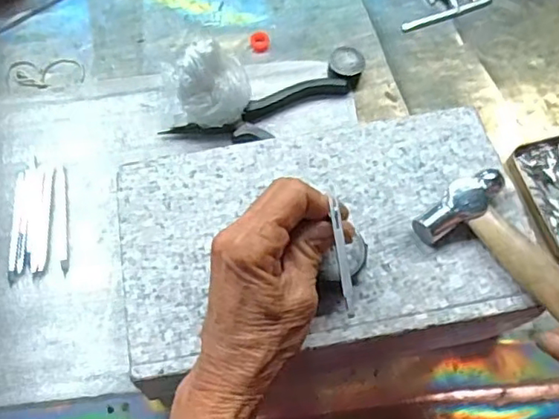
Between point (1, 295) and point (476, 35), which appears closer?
point (1, 295)

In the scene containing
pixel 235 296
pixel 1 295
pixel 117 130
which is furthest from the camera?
pixel 117 130

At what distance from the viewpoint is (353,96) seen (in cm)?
49.1

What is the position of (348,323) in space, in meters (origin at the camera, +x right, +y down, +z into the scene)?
(0.039, 0.065, 0.329)

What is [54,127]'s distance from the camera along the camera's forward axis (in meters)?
0.48

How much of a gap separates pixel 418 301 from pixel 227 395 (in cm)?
12.8

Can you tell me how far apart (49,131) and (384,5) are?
0.32 m

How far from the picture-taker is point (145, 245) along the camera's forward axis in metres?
0.35

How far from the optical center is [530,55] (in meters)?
0.52

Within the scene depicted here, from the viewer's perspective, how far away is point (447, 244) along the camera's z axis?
351mm

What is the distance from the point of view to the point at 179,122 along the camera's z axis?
461mm

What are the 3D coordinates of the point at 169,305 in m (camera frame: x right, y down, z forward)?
(-0.064, 0.056, 0.332)

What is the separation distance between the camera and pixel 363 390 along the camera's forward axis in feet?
1.33

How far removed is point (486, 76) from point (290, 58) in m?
0.17

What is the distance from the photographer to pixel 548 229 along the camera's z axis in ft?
1.44

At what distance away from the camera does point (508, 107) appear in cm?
48.9

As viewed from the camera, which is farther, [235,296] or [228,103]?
[228,103]

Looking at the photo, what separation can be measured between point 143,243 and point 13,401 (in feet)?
0.49

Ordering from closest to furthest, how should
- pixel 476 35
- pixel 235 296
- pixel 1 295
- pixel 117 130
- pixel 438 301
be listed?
pixel 235 296, pixel 438 301, pixel 1 295, pixel 117 130, pixel 476 35

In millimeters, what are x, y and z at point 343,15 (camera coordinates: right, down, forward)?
(59, -181, 539)

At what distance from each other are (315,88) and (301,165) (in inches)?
5.44

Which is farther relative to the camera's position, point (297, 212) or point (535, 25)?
point (535, 25)

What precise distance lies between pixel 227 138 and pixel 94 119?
116 mm
